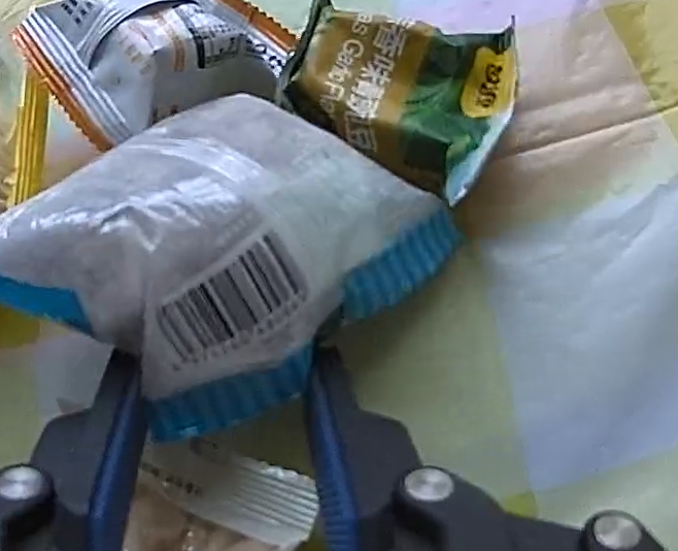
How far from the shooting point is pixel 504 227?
0.458ft

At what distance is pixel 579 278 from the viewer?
13.2 centimetres

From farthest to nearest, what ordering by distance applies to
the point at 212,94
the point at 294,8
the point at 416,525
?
the point at 294,8, the point at 212,94, the point at 416,525

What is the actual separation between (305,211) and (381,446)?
42 millimetres

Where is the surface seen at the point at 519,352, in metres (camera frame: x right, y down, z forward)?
(0.038, 0.016, 0.130)

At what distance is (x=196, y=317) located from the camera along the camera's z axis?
0.104 metres

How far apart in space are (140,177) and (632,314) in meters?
0.104

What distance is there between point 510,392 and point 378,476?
0.049 m

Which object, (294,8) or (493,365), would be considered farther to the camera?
(294,8)

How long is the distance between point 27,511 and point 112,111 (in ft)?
0.330

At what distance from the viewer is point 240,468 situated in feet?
0.398

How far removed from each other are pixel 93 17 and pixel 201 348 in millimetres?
97

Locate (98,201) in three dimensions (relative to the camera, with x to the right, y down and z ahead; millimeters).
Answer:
(-41, -12, 103)

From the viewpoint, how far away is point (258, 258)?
10.5 centimetres

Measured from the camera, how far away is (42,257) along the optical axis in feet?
0.333

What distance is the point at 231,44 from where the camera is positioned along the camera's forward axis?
149mm

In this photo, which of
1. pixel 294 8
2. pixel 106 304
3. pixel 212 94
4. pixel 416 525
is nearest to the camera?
pixel 416 525

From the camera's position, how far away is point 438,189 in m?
0.132

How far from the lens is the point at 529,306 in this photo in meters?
0.132

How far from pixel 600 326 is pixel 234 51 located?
4.25 inches

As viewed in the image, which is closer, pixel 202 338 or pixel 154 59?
pixel 202 338

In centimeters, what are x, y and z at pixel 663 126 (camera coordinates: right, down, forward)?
(8.1, -3.4, 13.9)

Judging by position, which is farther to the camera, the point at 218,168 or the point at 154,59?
the point at 154,59
